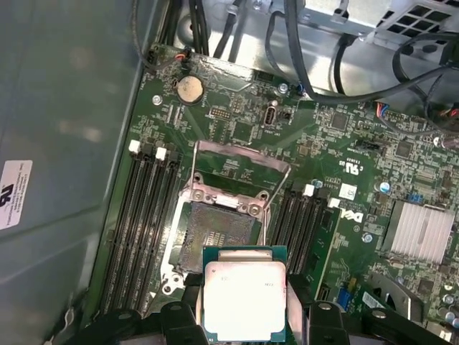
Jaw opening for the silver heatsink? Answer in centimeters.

Around 4.7 centimeters, I'd say.

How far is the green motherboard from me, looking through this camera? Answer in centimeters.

23.5 centimeters from the camera.

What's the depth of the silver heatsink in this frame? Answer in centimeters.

It's about 22.6 centimeters away.

